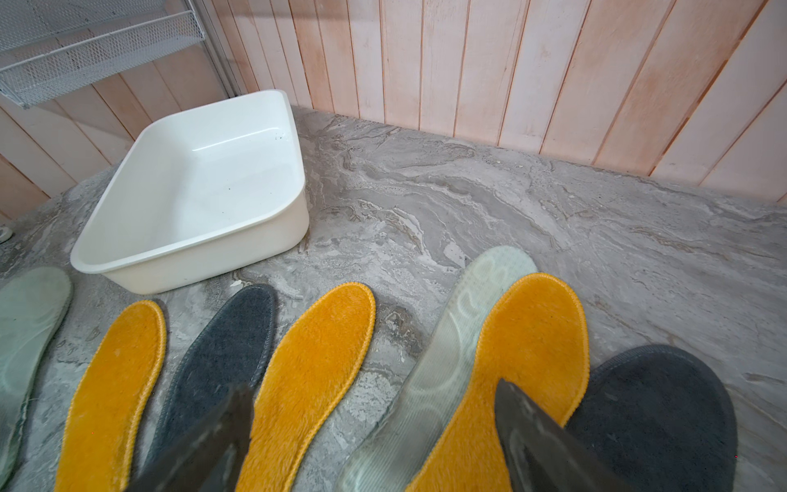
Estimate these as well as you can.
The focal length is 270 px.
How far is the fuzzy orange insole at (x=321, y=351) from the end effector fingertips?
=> Roughly 169 millimetres.
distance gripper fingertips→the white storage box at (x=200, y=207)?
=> 428 millimetres, roughly.
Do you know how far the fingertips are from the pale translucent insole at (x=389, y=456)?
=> That's about 144 millimetres.
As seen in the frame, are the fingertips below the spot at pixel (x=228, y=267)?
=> Yes.
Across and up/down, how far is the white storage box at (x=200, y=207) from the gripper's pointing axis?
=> Aligning the claw with the white storage box at (x=200, y=207) in the gripper frame takes 270 millimetres to the left and 53 millimetres down.
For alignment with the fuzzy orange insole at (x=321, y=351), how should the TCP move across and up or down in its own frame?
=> Move 53 millimetres to the left and 106 millimetres down.
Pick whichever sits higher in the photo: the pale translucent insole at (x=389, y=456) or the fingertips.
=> The fingertips are higher in the photo.
